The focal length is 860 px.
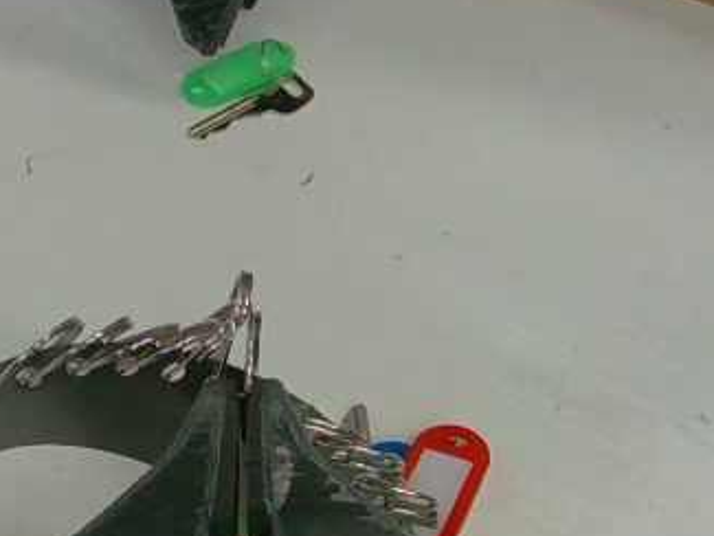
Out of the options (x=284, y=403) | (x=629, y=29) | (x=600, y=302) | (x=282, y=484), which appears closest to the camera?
(x=282, y=484)

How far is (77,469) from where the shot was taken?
24.0 cm

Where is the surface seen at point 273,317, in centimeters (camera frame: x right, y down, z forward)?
(-2.7, 1.6, 27.7)

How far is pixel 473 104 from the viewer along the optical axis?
34.6 centimetres

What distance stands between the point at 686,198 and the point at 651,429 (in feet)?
0.324

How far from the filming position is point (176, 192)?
0.303 meters

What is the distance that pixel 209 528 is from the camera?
83 mm

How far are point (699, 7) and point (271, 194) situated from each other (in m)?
0.220

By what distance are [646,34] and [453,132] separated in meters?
0.110

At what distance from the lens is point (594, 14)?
387 millimetres

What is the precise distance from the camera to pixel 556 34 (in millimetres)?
376

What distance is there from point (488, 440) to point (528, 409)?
1.7 centimetres

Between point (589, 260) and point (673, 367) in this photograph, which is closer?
point (673, 367)

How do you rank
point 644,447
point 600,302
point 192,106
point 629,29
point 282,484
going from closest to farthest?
point 282,484 → point 644,447 → point 600,302 → point 192,106 → point 629,29

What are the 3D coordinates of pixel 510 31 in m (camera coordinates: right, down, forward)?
(0.064, -0.100, 0.374)

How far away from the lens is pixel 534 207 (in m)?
0.318

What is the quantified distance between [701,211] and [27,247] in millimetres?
240

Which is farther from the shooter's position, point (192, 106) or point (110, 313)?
point (192, 106)

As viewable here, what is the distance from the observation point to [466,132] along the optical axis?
13.24 inches

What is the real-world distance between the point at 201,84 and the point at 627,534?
216 millimetres

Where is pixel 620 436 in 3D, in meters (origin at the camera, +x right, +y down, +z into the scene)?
(0.079, 0.051, 0.269)

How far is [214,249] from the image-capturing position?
29.0 cm

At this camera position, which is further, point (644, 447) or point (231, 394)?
point (644, 447)
